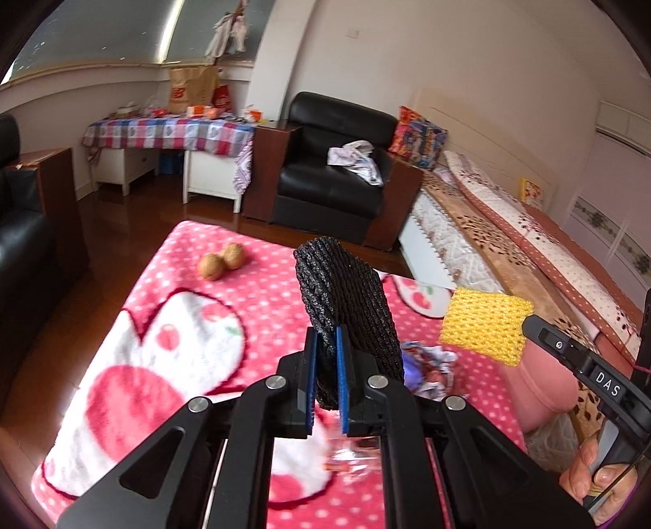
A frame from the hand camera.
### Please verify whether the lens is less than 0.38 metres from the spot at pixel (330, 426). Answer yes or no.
Yes.

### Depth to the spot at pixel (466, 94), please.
1.41 metres.

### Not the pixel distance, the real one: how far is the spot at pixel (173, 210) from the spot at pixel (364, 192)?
1.10 metres.

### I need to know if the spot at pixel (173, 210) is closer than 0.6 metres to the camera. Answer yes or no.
No.

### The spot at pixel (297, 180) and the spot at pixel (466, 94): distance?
1.55 metres.

